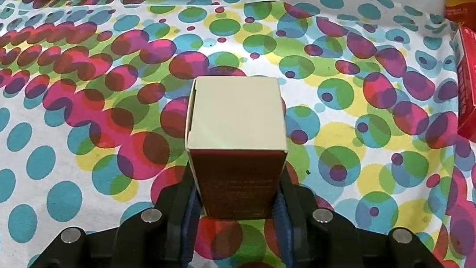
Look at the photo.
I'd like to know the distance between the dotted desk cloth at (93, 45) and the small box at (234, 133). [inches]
7.2

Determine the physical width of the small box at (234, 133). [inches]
1.1

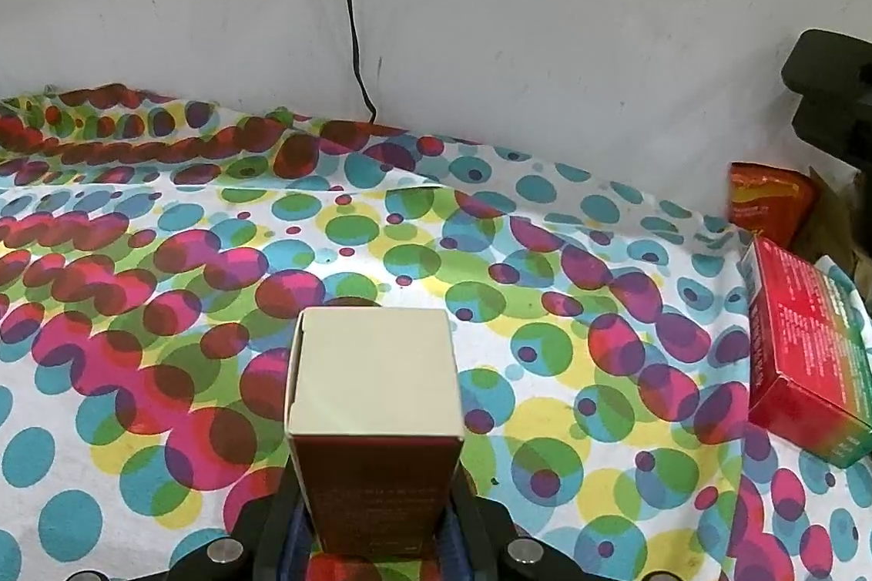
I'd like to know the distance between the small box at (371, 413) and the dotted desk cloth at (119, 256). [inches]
7.2

